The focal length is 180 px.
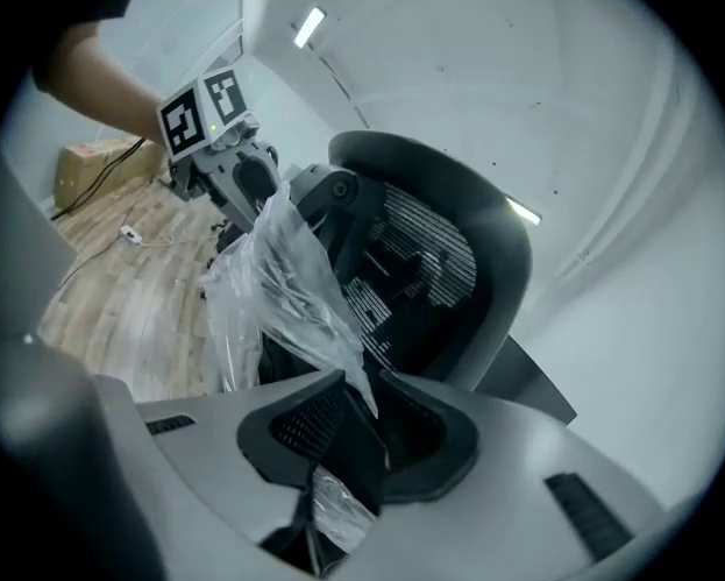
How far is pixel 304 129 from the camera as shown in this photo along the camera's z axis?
310.7 centimetres

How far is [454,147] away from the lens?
8.154 ft

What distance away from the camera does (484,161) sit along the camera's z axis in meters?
2.207

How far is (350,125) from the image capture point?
3.438 meters

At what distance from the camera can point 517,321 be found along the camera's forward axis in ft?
8.577

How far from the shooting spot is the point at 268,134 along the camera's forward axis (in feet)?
9.291

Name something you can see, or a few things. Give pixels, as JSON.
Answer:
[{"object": "plastic wrap", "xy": [284, 282]}]

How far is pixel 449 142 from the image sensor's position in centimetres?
246.0

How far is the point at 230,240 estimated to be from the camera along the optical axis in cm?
106.2
